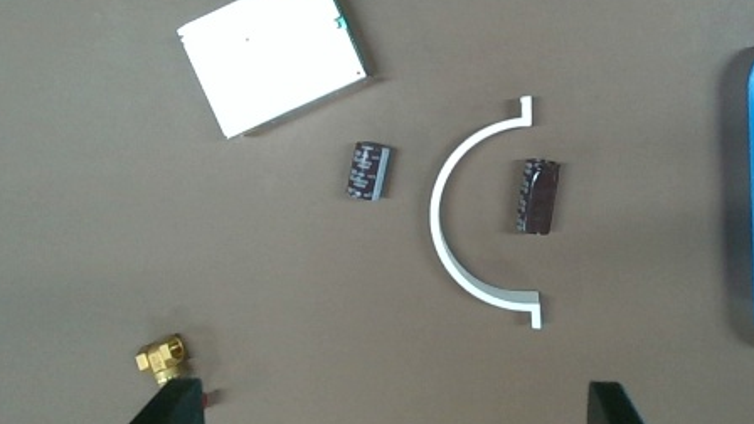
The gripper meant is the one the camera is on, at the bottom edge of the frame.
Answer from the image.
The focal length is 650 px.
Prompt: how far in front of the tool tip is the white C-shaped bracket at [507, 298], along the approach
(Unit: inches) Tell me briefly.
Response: 15.7 in forward.

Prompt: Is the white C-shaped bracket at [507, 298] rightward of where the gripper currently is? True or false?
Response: True

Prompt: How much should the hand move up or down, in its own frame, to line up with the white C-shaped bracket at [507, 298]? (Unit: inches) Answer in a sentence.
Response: Shift 3.3 in down.

